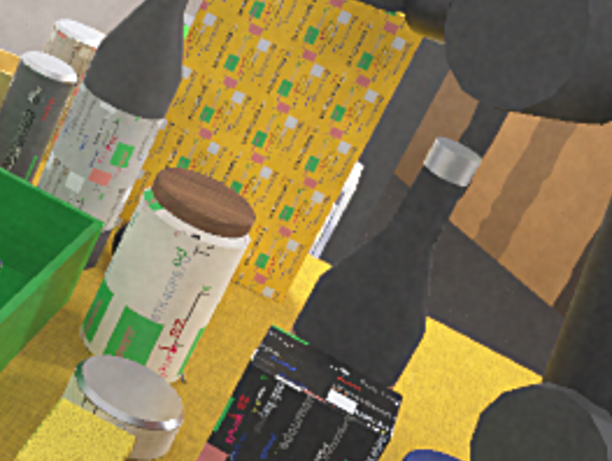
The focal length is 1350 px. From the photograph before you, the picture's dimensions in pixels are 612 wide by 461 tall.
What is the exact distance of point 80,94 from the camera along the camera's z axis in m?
1.120

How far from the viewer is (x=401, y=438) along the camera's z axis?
1.167 meters

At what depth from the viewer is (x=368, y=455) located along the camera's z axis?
0.779 metres

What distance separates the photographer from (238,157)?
125.7cm

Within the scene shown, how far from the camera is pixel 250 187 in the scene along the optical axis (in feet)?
4.154

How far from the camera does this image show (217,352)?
45.15 inches

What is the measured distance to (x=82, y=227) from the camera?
3.535 ft

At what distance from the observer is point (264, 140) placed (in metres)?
1.251
